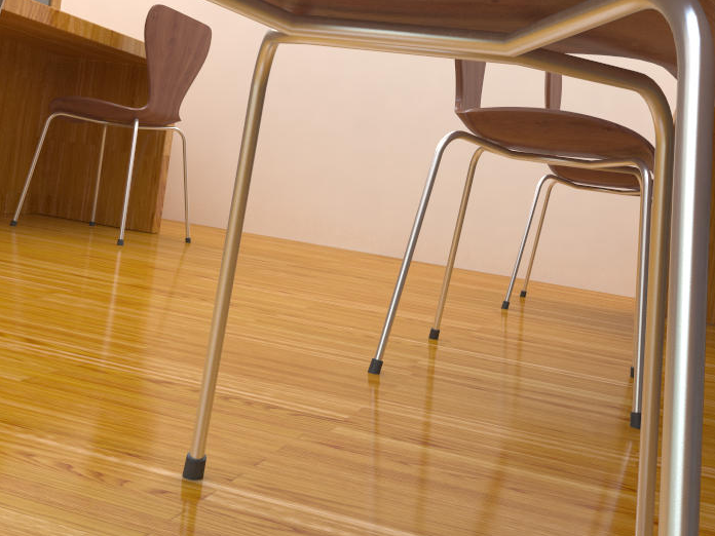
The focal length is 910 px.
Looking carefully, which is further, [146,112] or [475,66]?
[146,112]

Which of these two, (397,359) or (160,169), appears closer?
(397,359)

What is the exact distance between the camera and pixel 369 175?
362 centimetres

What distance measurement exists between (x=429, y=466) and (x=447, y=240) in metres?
2.67

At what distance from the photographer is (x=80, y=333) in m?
1.28

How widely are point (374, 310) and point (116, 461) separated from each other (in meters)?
1.21

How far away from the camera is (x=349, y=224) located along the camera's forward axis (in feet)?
12.0

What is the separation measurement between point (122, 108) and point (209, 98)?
1275 millimetres

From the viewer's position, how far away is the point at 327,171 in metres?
3.67

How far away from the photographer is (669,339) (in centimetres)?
30

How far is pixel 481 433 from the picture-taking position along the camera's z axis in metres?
1.05

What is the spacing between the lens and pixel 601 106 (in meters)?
3.35

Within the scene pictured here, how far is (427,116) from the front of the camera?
3.54m

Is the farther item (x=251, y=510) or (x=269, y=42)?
(x=251, y=510)

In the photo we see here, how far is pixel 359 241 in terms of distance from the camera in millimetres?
3641

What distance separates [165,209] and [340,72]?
0.96 meters

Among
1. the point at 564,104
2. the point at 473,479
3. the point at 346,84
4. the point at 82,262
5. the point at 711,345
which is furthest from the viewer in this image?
the point at 346,84

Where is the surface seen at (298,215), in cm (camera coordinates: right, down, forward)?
(-24, -22, 371)

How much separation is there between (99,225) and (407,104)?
128 centimetres

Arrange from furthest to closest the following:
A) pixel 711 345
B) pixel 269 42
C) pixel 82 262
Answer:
pixel 711 345 → pixel 82 262 → pixel 269 42

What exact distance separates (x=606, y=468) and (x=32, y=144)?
101 inches

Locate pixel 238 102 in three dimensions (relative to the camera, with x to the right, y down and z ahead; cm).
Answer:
(-50, -69, 376)

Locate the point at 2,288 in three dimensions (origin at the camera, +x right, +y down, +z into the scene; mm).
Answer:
(-606, 34, 1551)
